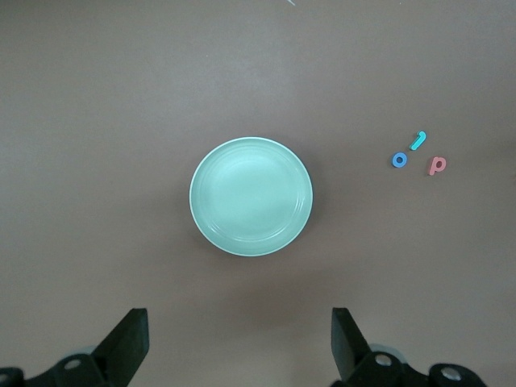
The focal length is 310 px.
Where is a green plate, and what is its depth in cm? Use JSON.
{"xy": [251, 195], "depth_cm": 52.3}
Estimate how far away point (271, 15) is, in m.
0.464
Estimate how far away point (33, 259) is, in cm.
53.3
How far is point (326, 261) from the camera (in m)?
0.563
